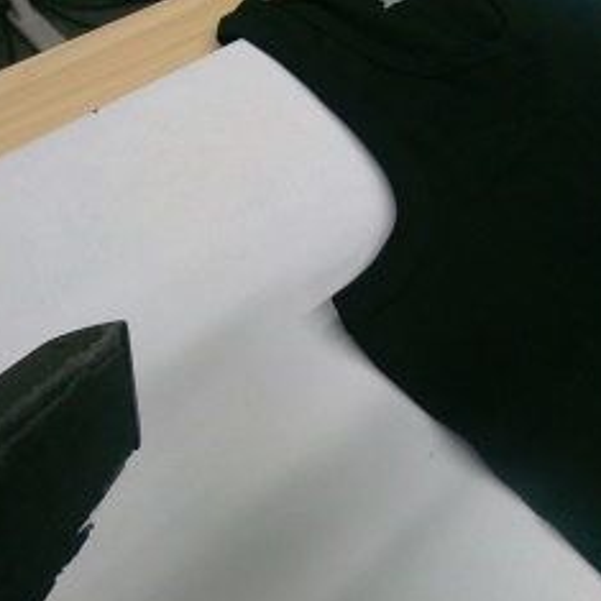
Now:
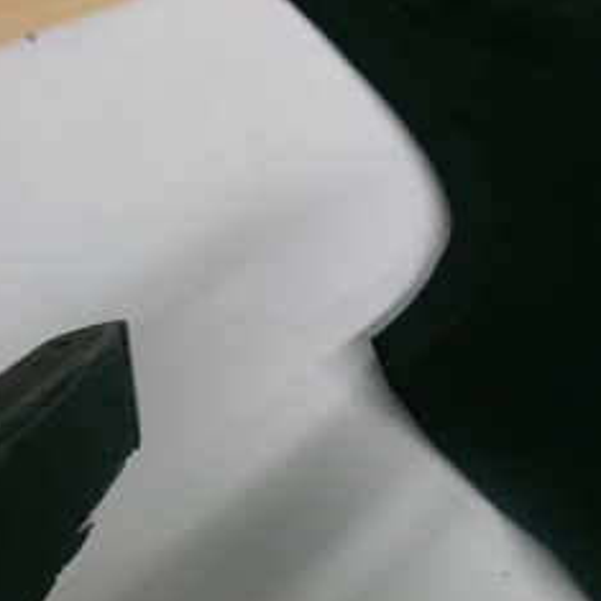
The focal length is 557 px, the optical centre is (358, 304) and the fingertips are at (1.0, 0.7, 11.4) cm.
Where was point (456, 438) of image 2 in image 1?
[413, 375]
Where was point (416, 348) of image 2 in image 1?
[366, 303]
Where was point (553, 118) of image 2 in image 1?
[483, 131]
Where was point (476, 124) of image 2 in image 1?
[420, 141]
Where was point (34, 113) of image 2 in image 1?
[99, 163]
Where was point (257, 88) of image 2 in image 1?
[256, 132]
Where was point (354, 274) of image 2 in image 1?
[325, 259]
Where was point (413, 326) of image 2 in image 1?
[364, 289]
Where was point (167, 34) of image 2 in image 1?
[191, 99]
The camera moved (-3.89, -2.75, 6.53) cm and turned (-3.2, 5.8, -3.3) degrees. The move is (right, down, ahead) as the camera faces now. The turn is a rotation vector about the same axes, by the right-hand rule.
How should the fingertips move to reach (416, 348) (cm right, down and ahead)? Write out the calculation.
Match in image 1: (366, 303)
Lens distortion: small
With the camera's turn undone = (366, 303) rotated by (3.2, -5.8, 3.3) degrees = (310, 271)
Shift in x = 310 - 416 = -106 px
Pixels from centre = 310 - 358 = -48 px
Depth = (focal length · move right - pixels from centre · move ahead) / shift = (557 · (-3.89) - (-48) · 6.53) / (-106) = (-2166.73 - (-313.44)) / (-106) = -1853.29 / (-106) = 17.5 cm
Right of the camera = (x - centre x) · depth / focal length = (416 - 358) · 17.5 / 557 = 1.8 cm
Down from the camera = (y - centre y) · depth / focal length = (348 - 304) · 17.5 / 557 = 1.4 cm
Offset = (right, down, depth) - fingertips = (1.8, 1.4, 17.5) - (1.0, 0.7, 11.4) = (0.8, 0.7, 6.1) cm
Is that point where the fingertips would close? no
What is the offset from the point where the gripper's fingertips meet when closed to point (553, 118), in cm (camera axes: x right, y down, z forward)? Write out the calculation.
Match in image 1: (483, 131)
Lens distortion: small
With the camera's turn undone = (483, 131) rotated by (3.2, -5.8, 3.3) degrees = (437, 106)
Shift in x = 437 - 553 = -116 px
Pixels from centre = 437 - 358 = 79 px
Depth = (focal length · move right - pixels from centre · move ahead) / shift = (557 · (-3.89) - 79 · 6.53) / (-116) = (-2166.73 - 515.87) / (-116) = -2682.6 / (-116) = 23.1 cm
Right of the camera = (x - centre x) · depth / focal length = (553 - 358) · 23.1 / 557 = 8.1 cm
Down from the camera = (y - centre y) · depth / focal length = (118 - 304) · 23.1 / 557 = -7.7 cm
Offset = (right, down, depth) - fingertips = (8.1, -7.7, 23.1) - (1.0, 0.7, 11.4) = (7.1, -8.4, 11.7) cm
Is that point where the fingertips would close? no
